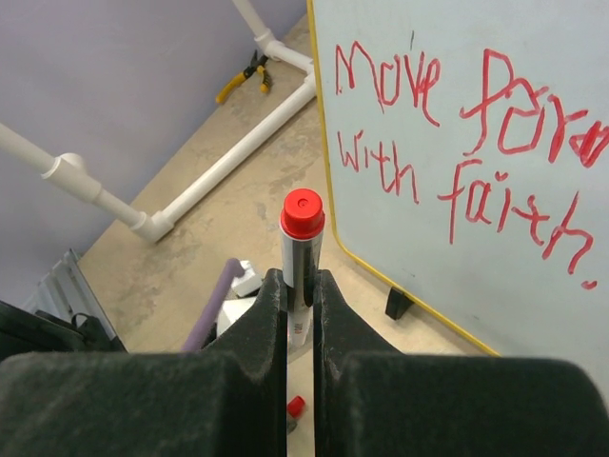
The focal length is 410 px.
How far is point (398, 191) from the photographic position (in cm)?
32.8

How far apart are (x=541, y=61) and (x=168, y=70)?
2.158 ft

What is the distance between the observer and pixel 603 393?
251 millimetres

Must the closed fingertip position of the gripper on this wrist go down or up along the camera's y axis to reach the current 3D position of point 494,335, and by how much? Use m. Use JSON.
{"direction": "down", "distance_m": 0.053}

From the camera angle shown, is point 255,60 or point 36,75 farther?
point 255,60

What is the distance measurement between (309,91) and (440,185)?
1.292ft

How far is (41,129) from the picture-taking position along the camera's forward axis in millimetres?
641

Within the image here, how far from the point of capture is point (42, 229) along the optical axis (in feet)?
2.29

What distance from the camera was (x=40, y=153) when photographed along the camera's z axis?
495 millimetres

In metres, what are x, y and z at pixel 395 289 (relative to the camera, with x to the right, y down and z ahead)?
(0.082, 0.056, 0.374)

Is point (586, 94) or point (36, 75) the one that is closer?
point (586, 94)

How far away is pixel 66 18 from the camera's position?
0.61 metres

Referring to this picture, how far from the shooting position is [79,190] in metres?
0.53

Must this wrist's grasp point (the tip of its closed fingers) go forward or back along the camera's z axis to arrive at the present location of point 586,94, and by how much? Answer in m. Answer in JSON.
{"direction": "forward", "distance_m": 0.042}

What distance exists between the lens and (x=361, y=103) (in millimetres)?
319

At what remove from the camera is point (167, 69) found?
28.32 inches

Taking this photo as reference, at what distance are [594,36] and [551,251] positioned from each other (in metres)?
0.12

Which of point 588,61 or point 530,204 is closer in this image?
point 588,61

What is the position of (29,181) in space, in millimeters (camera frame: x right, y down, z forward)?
(-440, -75, 659)

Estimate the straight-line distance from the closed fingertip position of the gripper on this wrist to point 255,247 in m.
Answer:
0.40

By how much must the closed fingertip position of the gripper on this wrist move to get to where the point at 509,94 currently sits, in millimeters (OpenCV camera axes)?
(111, -99, 72)

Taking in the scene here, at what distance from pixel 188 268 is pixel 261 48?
43.5 centimetres

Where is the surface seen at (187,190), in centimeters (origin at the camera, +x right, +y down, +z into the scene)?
(-17.6, -5.7, 62.6)

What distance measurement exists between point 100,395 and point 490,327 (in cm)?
32.5

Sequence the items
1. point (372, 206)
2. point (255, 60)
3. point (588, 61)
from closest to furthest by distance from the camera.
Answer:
point (588, 61) → point (372, 206) → point (255, 60)

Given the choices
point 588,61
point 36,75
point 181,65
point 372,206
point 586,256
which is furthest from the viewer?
point 181,65

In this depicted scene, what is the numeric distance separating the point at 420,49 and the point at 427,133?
5.4 centimetres
